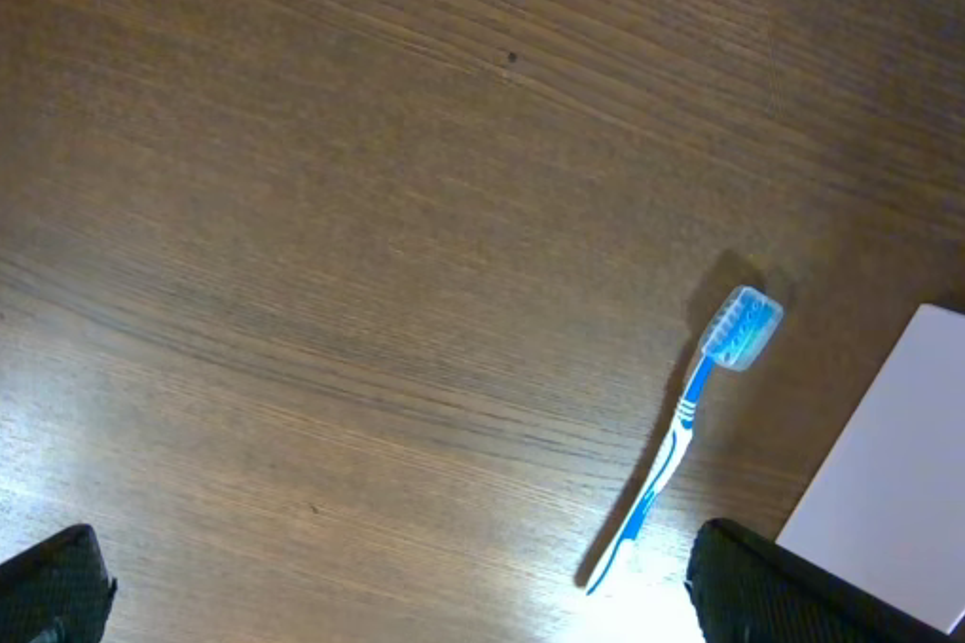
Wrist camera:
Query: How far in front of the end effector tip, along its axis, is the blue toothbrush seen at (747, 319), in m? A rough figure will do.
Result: 0.18 metres
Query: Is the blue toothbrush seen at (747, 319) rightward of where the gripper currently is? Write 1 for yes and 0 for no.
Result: 1
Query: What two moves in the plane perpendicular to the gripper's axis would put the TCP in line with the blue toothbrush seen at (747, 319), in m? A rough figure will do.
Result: 0.15 metres right and 0.04 metres down
